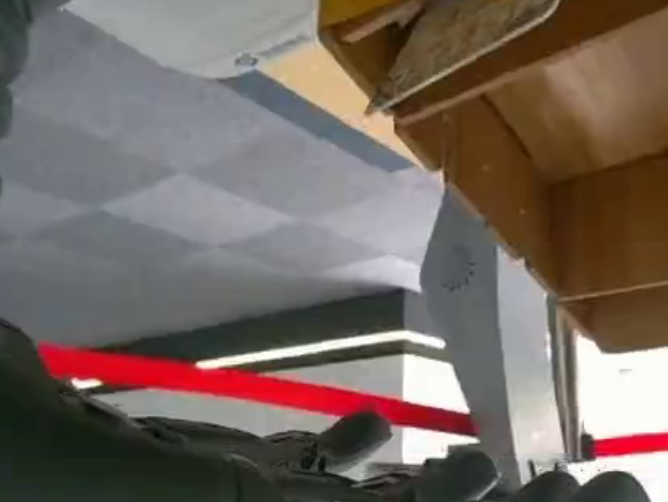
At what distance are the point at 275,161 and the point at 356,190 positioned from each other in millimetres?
295

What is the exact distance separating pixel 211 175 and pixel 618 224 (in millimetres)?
2077

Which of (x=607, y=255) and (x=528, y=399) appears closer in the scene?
(x=607, y=255)

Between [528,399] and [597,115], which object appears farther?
[528,399]

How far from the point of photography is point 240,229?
2670 mm

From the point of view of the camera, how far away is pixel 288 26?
26.8 cm

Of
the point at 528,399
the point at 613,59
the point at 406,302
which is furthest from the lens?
the point at 406,302

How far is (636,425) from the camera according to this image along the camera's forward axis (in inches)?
126.76

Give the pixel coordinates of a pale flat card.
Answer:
[486,10]

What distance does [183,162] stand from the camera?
7.242ft

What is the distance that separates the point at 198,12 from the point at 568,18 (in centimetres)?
13.7

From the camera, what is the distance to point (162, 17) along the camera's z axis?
269 millimetres

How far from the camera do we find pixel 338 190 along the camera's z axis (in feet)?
7.581

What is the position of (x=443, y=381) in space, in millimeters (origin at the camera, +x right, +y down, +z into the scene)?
(518, 609, 3209)

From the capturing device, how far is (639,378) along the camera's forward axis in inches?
129.03

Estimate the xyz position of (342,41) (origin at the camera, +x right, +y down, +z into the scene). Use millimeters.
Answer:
(4, -59, 207)

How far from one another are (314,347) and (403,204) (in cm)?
123.7

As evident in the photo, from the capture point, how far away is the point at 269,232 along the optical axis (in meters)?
2.680
